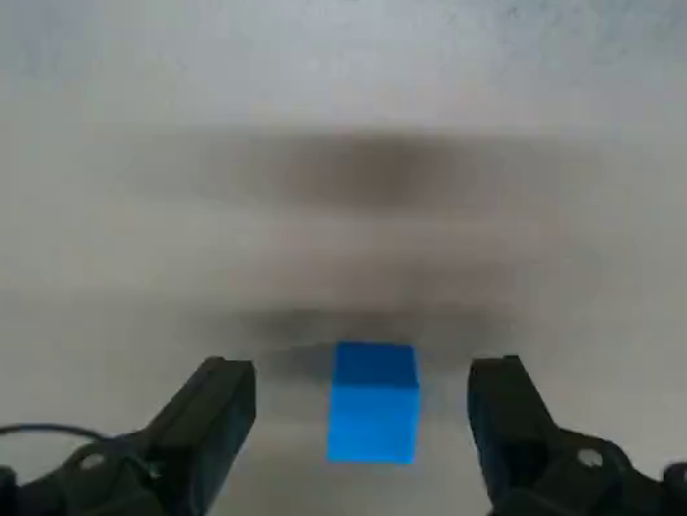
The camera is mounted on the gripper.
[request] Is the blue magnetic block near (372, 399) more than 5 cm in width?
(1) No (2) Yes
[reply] 1
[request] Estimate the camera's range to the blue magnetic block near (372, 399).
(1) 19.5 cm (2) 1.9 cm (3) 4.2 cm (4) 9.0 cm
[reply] 1
